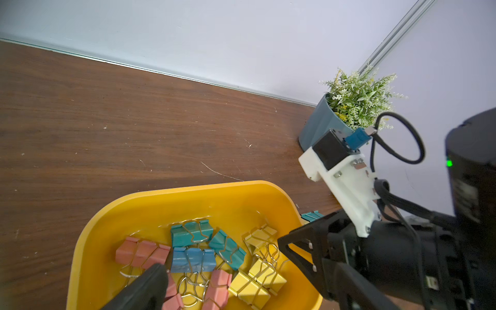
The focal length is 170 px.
Question: Project the fingertip-to-teal binder clip located at (190, 233) vector onto the approach axis: how long is it?
A) 23 cm
B) 48 cm
C) 11 cm
Answer: C)

Question: Project the fingertip-to-pink clip located at (161, 253) vector onto the approach axis: how long is it?
A) 8 cm
B) 5 cm
C) 3 cm
D) 4 cm
Answer: A)

Question: Can you see if the pink clip located at (161, 253) is left of the fingertips?
A) Yes
B) No
Answer: A)

Question: sideways move needed to align with the teal binder clip located at (190, 233)?
A) left 8 cm
B) right 8 cm
Answer: A)

